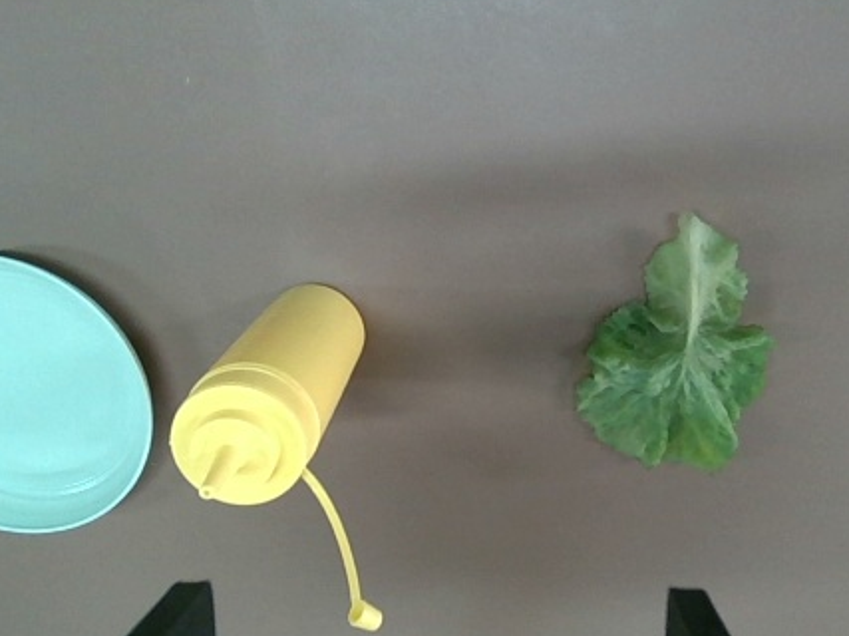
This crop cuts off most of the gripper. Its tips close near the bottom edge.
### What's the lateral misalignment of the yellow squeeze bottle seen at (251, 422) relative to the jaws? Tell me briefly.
About 0.095 m to the left.

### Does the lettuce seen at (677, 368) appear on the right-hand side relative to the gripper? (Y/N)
Y

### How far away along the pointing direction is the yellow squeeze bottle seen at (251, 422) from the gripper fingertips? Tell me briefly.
Roughly 0.175 m ahead of the tips.

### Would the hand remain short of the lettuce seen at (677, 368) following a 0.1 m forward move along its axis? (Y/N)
Y

